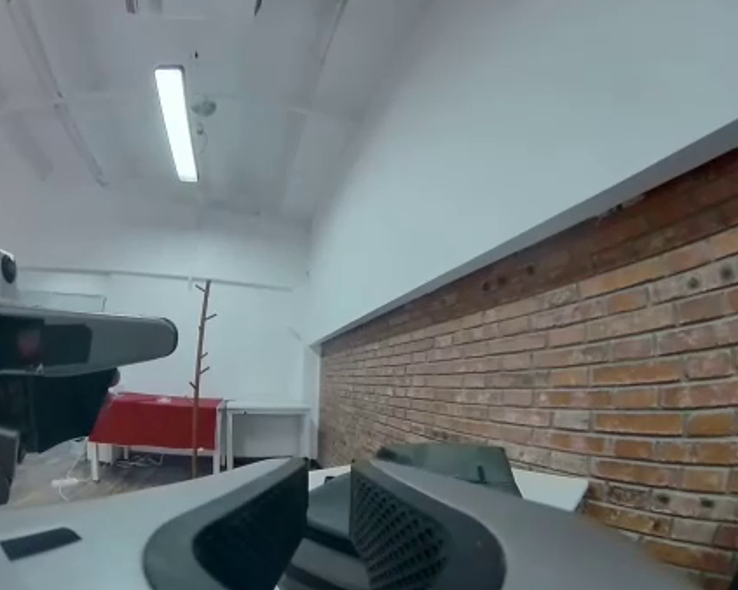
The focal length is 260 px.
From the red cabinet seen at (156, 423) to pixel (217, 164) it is 2.8 meters.
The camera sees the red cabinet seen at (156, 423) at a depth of 1.6 meters.
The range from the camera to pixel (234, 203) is 3.1 meters.
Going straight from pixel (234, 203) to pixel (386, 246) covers 2.6 meters.
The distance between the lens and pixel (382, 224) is 1.6 meters.
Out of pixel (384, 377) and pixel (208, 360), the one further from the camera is pixel (208, 360).
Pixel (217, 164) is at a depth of 2.6 meters.
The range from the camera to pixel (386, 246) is 1.5 meters.
